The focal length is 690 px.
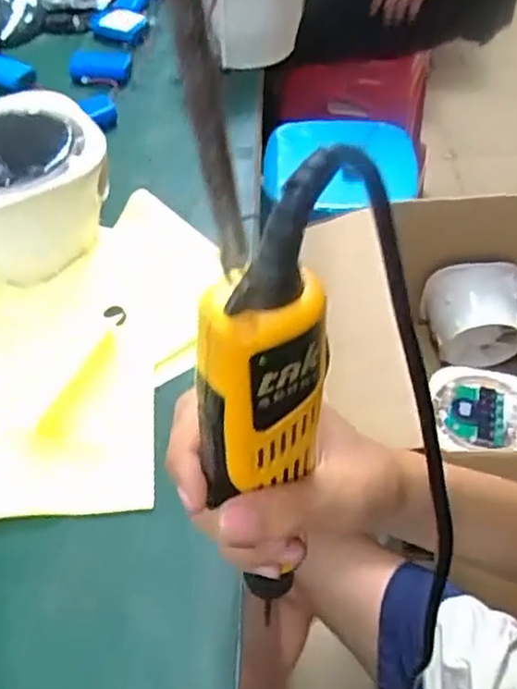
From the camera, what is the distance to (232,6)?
0.716 metres

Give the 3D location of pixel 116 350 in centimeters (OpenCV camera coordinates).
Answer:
(-10.4, 0.5, 49.1)

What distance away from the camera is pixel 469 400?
2.984ft

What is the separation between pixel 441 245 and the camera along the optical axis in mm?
1007

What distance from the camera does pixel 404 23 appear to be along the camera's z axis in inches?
53.23

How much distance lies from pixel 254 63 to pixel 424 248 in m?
0.376

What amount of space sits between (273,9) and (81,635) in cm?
64.0

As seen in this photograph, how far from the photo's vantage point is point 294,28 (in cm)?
75.9

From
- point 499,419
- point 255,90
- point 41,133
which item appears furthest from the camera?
point 499,419

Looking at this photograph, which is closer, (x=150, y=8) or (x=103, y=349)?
(x=103, y=349)

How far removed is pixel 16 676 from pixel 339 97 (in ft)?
4.663

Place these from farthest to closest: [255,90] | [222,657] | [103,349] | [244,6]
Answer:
[255,90] > [244,6] > [103,349] > [222,657]

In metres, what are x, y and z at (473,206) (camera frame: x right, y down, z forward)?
(0.291, -0.188, 0.955)

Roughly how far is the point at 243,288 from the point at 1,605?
0.297 metres

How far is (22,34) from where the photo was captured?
902 mm

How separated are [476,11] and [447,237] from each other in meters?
0.698

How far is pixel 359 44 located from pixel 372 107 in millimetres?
315

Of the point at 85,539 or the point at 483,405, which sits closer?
the point at 85,539

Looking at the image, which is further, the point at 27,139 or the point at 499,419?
the point at 499,419

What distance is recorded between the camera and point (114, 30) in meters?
0.817

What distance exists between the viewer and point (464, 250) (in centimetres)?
101.8

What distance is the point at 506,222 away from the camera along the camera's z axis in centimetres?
98.0

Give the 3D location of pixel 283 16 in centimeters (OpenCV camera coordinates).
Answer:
(2.6, -35.6, 74.7)
